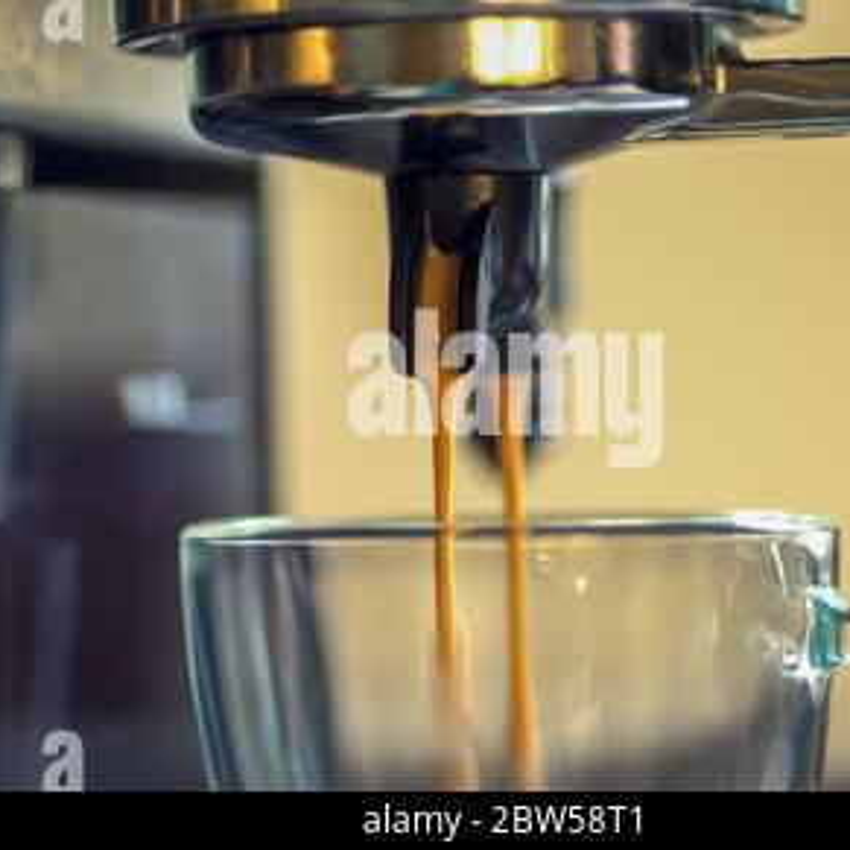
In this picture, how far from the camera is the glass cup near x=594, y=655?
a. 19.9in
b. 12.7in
a. 19.9in

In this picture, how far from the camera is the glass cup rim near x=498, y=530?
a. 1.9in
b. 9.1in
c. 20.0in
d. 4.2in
c. 20.0in

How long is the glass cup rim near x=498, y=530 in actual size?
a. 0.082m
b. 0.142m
a. 0.082m

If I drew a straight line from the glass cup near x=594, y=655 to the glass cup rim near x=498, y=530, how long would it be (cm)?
1.9cm

